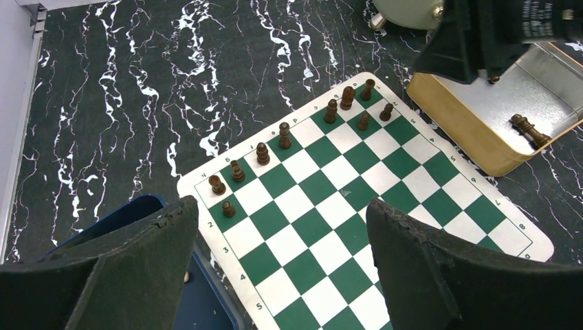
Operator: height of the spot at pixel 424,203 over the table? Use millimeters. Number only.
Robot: 0
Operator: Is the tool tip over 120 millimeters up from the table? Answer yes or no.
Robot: Yes
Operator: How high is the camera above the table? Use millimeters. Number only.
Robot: 355
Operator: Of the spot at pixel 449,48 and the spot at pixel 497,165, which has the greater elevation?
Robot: spot at pixel 449,48
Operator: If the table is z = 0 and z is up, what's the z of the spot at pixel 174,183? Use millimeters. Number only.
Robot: 0
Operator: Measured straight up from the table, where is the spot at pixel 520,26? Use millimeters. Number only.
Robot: 197
